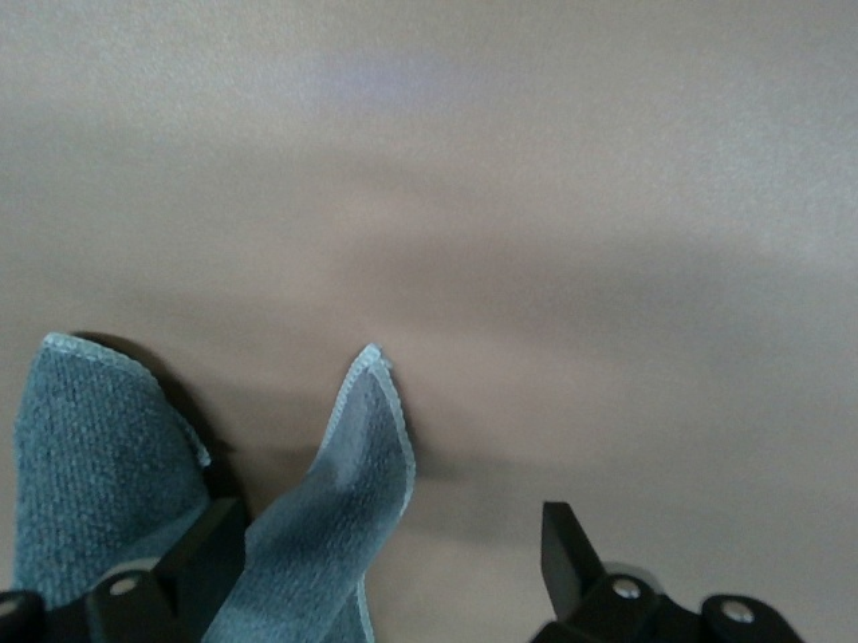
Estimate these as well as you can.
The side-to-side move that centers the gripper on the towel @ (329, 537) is 2.2 centimeters to the left.
